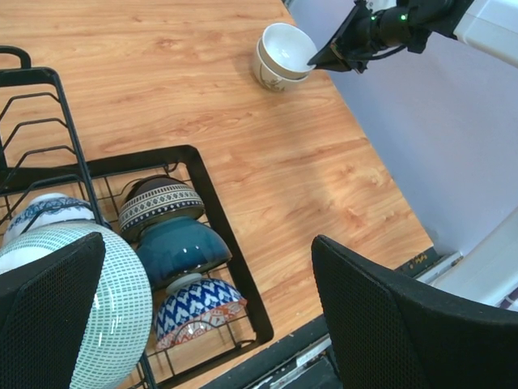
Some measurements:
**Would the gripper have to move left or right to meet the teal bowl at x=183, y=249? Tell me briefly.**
Left, judging by the image.

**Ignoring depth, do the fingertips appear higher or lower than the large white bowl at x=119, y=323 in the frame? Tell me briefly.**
In the frame, the fingertips appear higher than the large white bowl at x=119, y=323.

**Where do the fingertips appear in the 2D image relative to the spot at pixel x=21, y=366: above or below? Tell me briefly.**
In the 2D image, the fingertips are above the spot at pixel x=21, y=366.

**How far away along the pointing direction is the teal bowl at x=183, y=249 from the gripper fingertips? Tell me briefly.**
That'd be 11.8 centimeters.

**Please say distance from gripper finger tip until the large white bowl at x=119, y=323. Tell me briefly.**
I'd put it at 8.0 centimeters.

